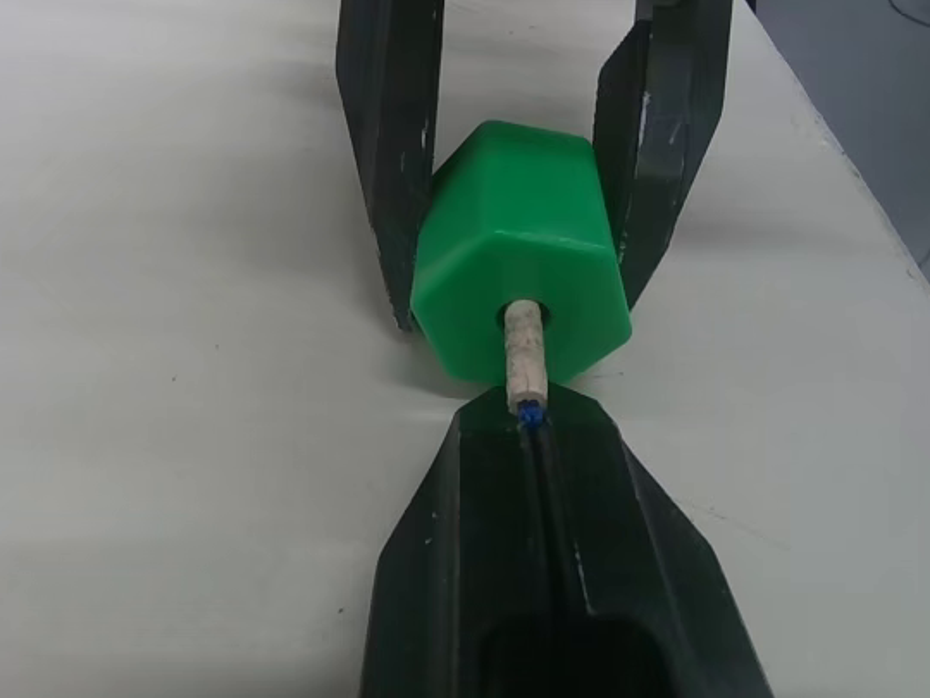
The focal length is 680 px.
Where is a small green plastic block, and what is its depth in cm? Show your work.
Location: (515, 228)
Edge pixels: (418, 254), (614, 249)
Span in the image = √((614 - 418)² + (254 - 249)²) = 196 px
Physical span ≈ 2.7 cm
Distance from the camera = focal length × physical span / span in the image = 680 × 2.7 / 196 = 9.4 cm
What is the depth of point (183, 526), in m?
0.091
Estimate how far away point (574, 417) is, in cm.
8.2
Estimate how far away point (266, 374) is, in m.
0.107
